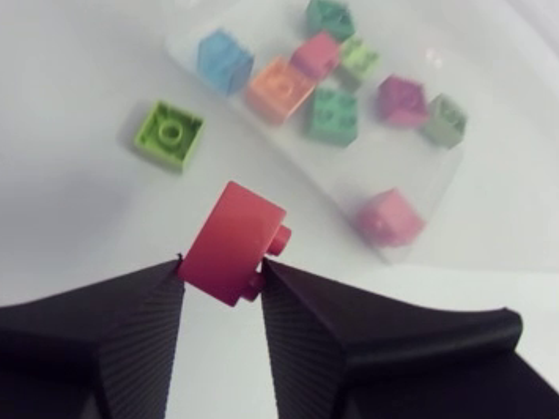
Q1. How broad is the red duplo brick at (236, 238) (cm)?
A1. 2.0 cm

